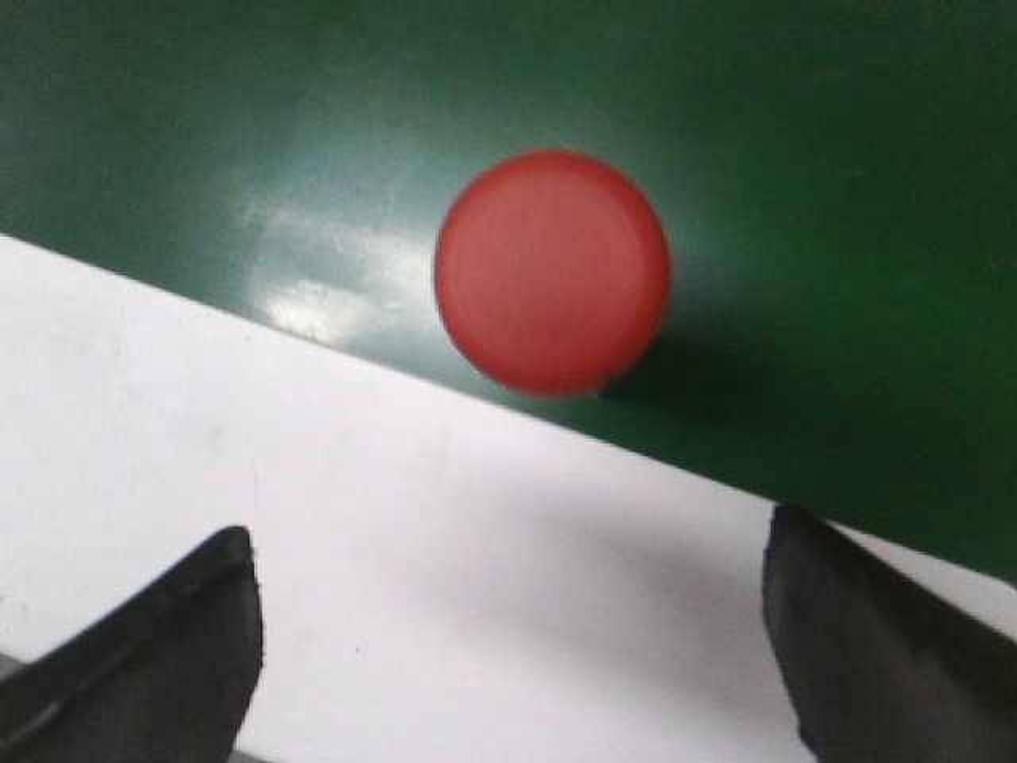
Q: Tell me how wide the red mushroom-head push button is. Use inches. Tell me briefly.
A: It measures about 1.1 in.
Q: Find the distance between the red mushroom-head push button and the camera. Use inches. Tell me briefly.
A: 3.4 in, roughly.
